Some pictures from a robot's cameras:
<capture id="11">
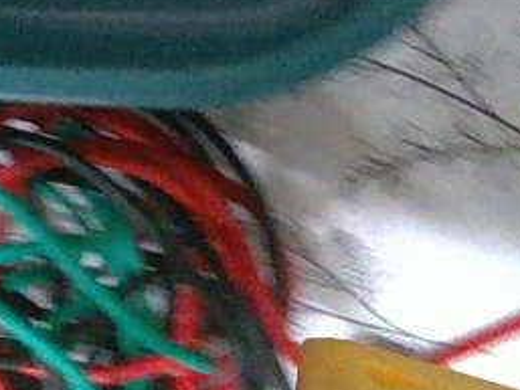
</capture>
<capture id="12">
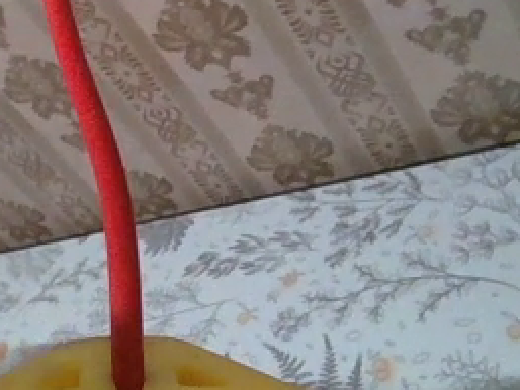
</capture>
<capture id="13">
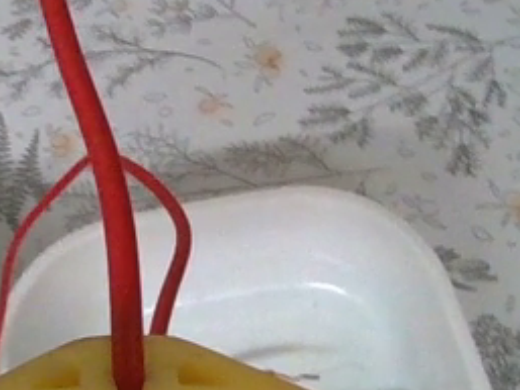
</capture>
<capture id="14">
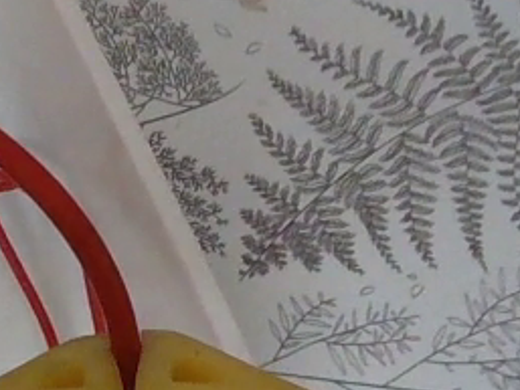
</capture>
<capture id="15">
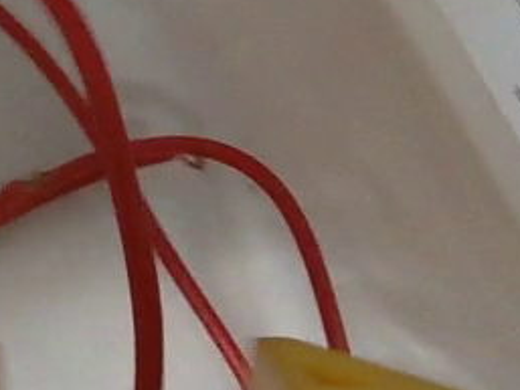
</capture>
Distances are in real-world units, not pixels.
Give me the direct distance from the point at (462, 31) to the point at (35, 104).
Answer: 0.088 metres
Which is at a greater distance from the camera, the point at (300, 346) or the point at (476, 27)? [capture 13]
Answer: the point at (476, 27)
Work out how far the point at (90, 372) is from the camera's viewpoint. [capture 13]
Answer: 0.083 metres
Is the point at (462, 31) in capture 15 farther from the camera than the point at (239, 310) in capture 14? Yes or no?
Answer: no
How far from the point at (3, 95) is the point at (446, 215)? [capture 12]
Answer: 0.332 metres
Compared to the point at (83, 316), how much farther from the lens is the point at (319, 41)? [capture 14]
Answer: 0.053 metres
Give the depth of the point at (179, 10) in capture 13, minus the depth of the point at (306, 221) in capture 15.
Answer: 0.282 metres
